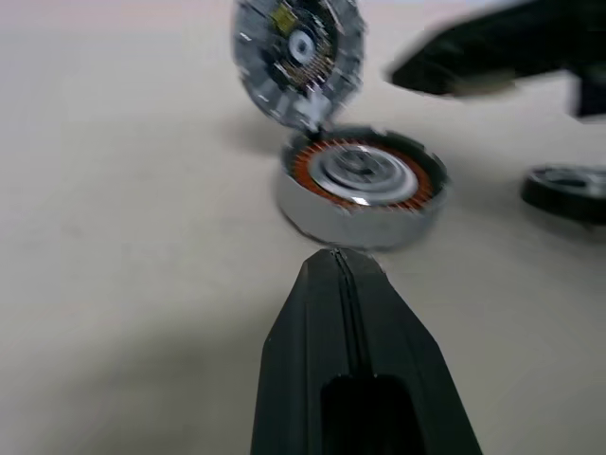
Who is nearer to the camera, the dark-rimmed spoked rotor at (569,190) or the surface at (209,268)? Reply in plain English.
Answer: That's the surface at (209,268).
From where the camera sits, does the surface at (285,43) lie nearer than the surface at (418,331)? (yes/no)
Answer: no
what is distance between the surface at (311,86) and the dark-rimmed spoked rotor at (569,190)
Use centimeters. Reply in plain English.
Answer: Roughly 15.3 centimeters in a straight line.
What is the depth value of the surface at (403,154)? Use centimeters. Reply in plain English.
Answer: The depth is 22.3 centimeters.
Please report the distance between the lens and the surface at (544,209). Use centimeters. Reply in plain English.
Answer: I'd estimate 20.5 centimeters.
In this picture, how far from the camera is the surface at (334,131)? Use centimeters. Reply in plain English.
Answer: Maybe 23.2 centimeters.
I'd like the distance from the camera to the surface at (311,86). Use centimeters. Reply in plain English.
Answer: Estimated at 22.1 centimeters.
